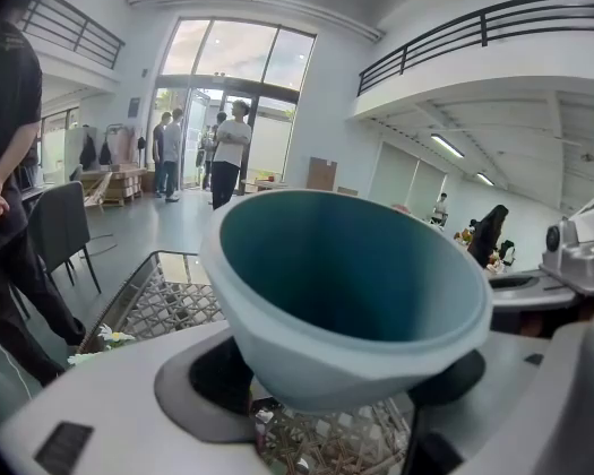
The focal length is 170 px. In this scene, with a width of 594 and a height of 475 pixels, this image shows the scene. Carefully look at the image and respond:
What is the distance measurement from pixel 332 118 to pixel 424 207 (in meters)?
4.01

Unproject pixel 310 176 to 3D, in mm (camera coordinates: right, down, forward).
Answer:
(291, -1385, 3760)

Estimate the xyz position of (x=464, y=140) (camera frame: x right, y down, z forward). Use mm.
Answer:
(3426, -2069, 2270)

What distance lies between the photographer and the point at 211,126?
3353mm

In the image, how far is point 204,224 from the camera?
226.2cm

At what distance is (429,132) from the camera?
2834 millimetres

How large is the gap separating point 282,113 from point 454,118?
142.33 inches

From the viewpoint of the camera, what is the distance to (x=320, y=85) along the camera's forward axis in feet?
10.12

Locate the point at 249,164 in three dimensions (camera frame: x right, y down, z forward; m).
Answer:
(-1.153, -1.721, 3.862)

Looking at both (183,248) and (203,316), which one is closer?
(203,316)

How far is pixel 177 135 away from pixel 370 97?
3734mm

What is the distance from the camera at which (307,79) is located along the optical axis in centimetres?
301.8

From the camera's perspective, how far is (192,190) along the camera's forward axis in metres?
3.62

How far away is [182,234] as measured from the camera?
191.1 centimetres

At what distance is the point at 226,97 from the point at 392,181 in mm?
4703

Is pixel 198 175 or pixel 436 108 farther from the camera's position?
pixel 198 175

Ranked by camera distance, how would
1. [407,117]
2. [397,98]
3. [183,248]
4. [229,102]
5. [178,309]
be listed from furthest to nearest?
[229,102], [407,117], [397,98], [183,248], [178,309]

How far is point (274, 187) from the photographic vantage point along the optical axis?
1.82 meters

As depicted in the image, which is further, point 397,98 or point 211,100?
point 211,100

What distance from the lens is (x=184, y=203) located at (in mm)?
2872

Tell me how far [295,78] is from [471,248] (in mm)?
4837

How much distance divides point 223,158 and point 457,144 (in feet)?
15.28

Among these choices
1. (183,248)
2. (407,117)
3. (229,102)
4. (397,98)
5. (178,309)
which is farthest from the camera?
(229,102)
